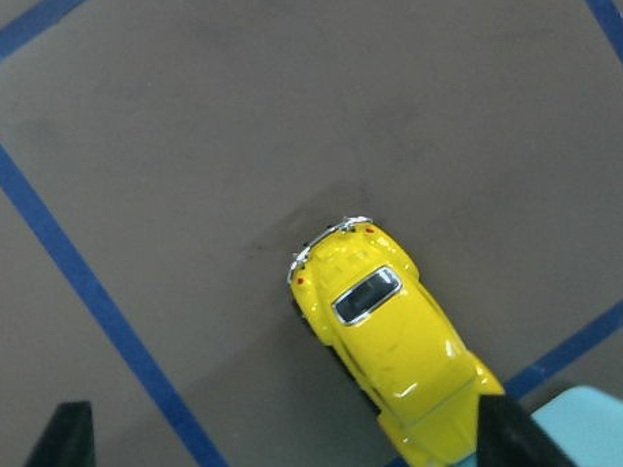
If I'm looking through this camera, how far away is the yellow beetle car at 362,298? Measure in cm. Format: JSON
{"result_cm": 23.4}

To aim at the yellow beetle car at 362,298, where should the TCP go, across and up or down? Measure in cm. Format: JSON Use signs: + is right and down.
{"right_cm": 3.5, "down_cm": -0.9}

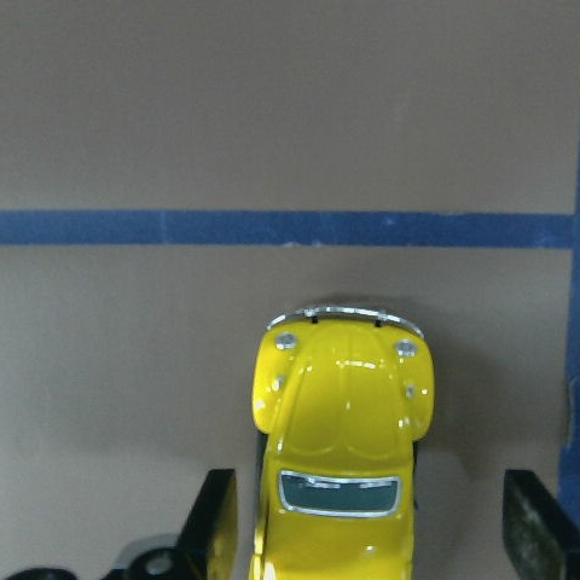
If I'm looking through this camera, how far away is the yellow beetle car at 343,373? Measure in cm. Format: JSON
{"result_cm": 13.6}

To aim at the yellow beetle car at 343,373, where should the TCP go, across and up or down? Measure in cm. Format: JSON Count right and down as positive.
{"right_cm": -0.8, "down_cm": -4.0}

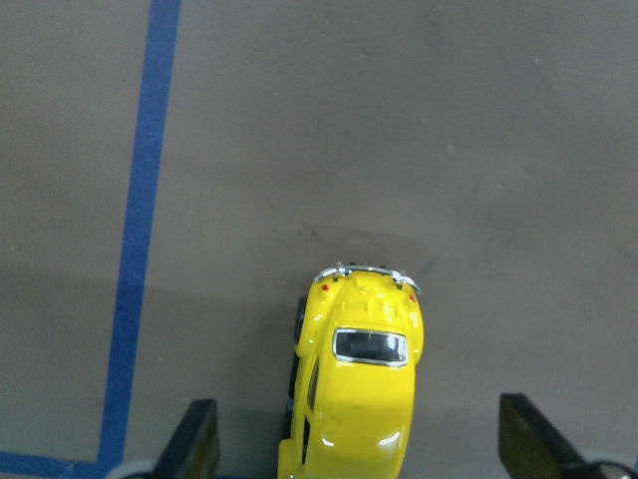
If I'm looking through this camera, how far away is the yellow beetle car at 360,334? Measure in cm. Format: JSON
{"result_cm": 15.6}

To aim at the yellow beetle car at 360,334, where should the TCP go, across and up or down? Measure in cm. Format: JSON Use signs: + is right and down.
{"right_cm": 0.1, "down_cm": -2.7}

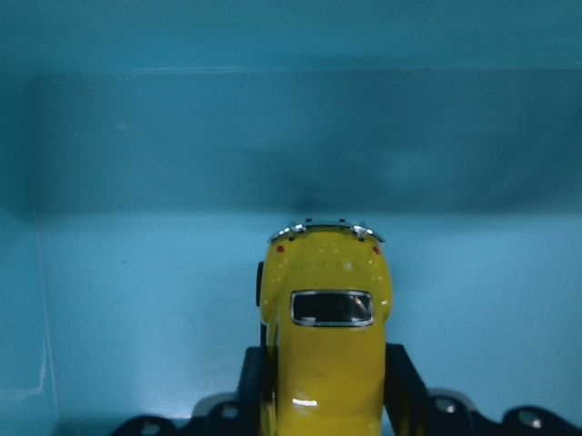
If I'm looking through this camera, how far away is the yellow beetle car at 324,283? Measure in cm. Format: JSON
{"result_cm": 13.8}

To aim at the yellow beetle car at 324,283, where should the TCP go, across and up or down? Measure in cm. Format: JSON Use signs: + is right and down.
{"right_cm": -0.2, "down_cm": -3.9}

